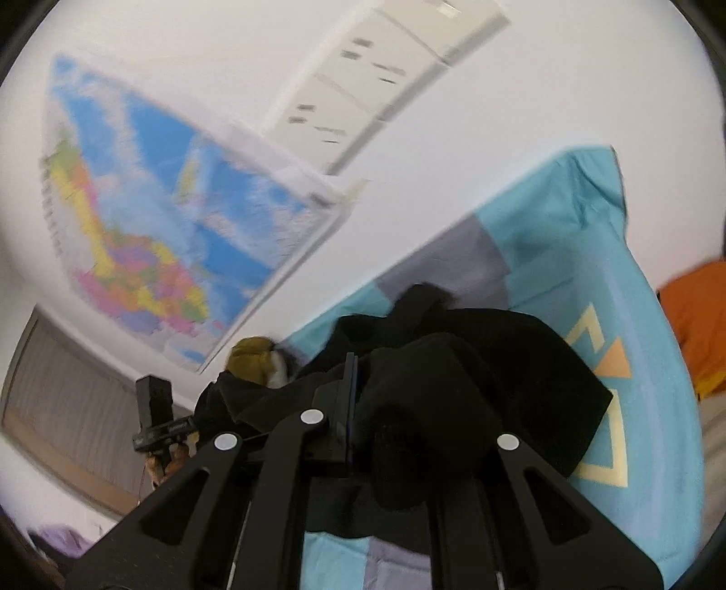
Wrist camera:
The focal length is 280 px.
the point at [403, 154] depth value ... 25.6 cm
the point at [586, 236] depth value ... 19.6 cm
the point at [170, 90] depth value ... 19.5 cm
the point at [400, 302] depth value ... 31.3 cm
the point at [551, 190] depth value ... 23.2 cm
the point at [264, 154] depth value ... 26.6 cm
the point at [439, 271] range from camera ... 34.2 cm
